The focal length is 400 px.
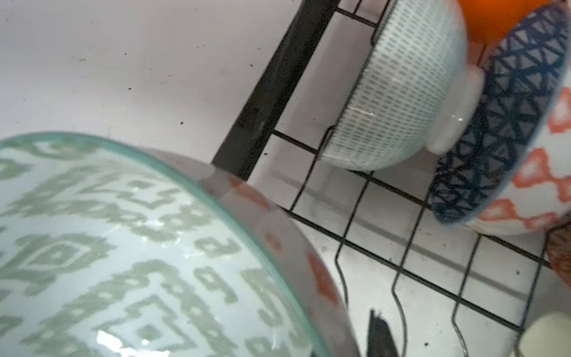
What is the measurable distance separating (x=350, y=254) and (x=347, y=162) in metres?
0.08

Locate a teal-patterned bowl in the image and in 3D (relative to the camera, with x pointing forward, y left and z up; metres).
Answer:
[82,303], at (0.131, 0.055, -0.031)

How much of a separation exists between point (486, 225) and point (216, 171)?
13.0 centimetres

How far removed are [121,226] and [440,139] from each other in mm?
136

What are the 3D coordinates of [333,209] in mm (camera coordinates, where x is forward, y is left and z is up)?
(259, -32, -17)

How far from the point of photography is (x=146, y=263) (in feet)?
0.42

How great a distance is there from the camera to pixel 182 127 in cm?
28.7

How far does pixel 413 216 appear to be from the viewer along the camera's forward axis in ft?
0.81

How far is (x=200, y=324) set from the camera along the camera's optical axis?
127 mm

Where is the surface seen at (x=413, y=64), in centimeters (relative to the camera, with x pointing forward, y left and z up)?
(15.5, -5.3, 4.4)

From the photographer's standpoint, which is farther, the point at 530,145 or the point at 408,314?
the point at 408,314

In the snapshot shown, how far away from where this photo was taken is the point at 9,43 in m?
0.32

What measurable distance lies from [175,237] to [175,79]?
0.19m

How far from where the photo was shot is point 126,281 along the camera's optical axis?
130 millimetres

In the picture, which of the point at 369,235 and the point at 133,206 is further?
the point at 369,235

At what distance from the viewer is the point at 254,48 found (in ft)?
0.94

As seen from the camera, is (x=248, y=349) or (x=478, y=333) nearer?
(x=248, y=349)

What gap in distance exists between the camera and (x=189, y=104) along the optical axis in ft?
0.95
